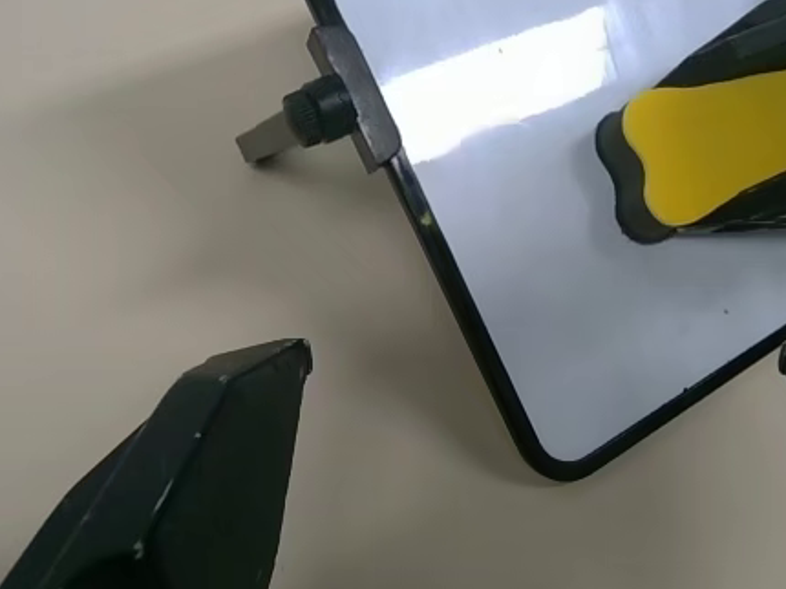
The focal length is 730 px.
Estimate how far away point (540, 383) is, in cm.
16.7
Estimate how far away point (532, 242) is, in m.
0.171
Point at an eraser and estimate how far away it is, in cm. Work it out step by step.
Position in the image: (737, 136)
Edges: (703, 87), (752, 187)
Apparent size = √((752 - 703)² + (187 - 87)²) = 111 px
Physical size ≈ 2.7 cm
Distance from the camera = focal length · physical size / apparent size = 730 · 2.7 / 111 = 17.8 cm
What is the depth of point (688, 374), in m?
0.183
